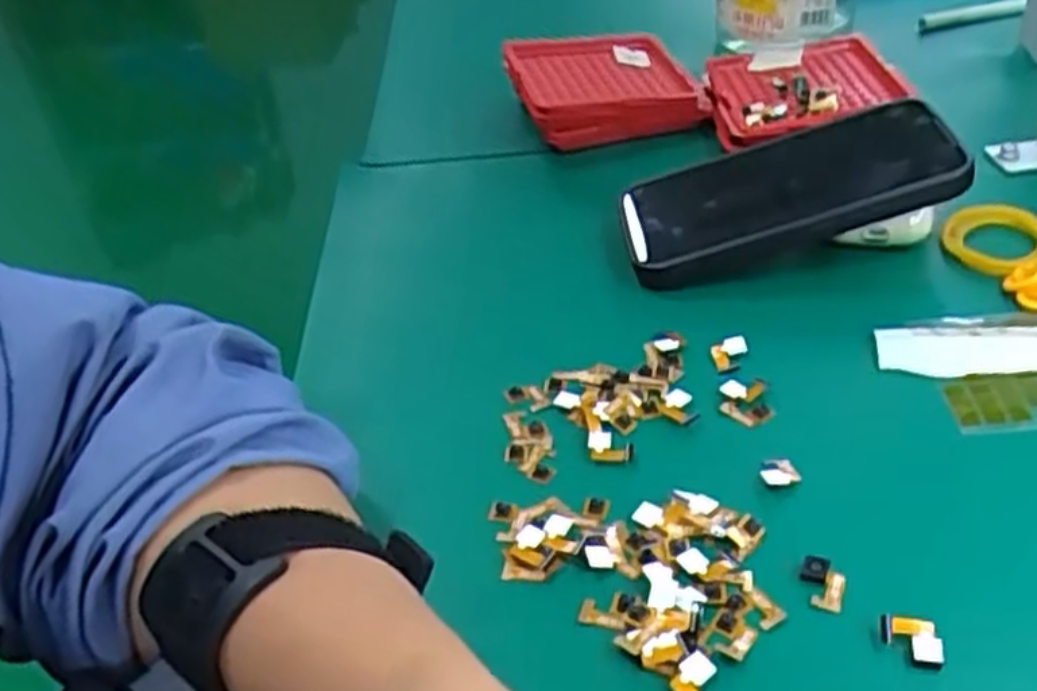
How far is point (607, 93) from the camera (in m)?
0.555
